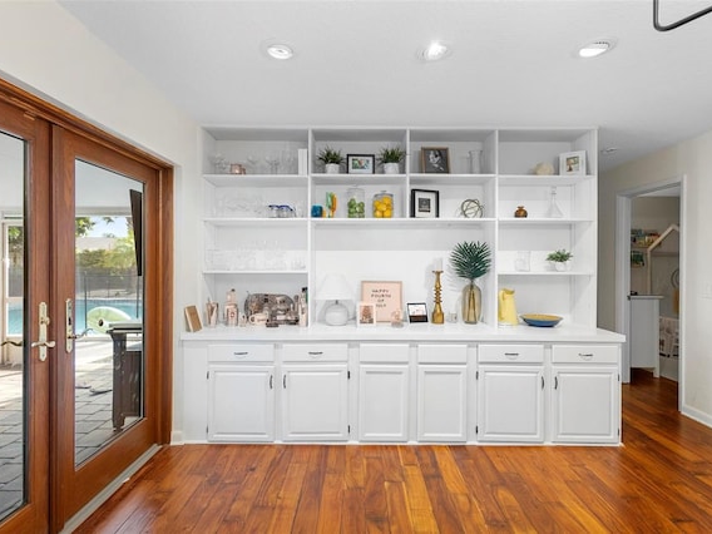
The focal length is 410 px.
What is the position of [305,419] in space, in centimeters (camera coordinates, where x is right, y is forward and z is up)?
(-37, 304, -111)

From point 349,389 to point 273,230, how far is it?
4.91ft

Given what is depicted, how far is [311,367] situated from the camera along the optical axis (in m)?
3.05

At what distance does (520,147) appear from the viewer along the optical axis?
3586 millimetres

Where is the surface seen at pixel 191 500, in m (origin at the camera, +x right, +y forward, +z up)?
(-0.94, 2.38, -1.33)

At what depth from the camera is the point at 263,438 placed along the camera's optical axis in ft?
10.0

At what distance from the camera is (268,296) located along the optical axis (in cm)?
355

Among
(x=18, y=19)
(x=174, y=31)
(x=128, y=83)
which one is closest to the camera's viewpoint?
(x=18, y=19)

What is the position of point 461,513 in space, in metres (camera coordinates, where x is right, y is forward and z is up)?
(0.58, 2.23, -1.33)

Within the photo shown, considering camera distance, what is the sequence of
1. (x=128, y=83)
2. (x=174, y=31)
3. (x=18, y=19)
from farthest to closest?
(x=128, y=83)
(x=174, y=31)
(x=18, y=19)

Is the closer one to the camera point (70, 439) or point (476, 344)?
point (70, 439)

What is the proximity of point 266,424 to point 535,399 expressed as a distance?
198 centimetres

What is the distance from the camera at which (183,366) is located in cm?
309

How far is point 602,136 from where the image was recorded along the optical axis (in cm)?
343

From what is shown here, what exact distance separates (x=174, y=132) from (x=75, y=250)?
114cm

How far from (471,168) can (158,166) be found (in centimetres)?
244

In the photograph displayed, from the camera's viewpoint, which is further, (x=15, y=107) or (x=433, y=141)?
(x=433, y=141)

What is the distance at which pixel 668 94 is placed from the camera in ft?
8.50

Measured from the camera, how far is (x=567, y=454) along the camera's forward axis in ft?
9.44

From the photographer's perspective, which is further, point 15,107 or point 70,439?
point 70,439

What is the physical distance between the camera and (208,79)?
251cm

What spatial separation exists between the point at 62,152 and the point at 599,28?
2.66 metres

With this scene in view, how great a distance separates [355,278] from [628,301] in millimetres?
3095
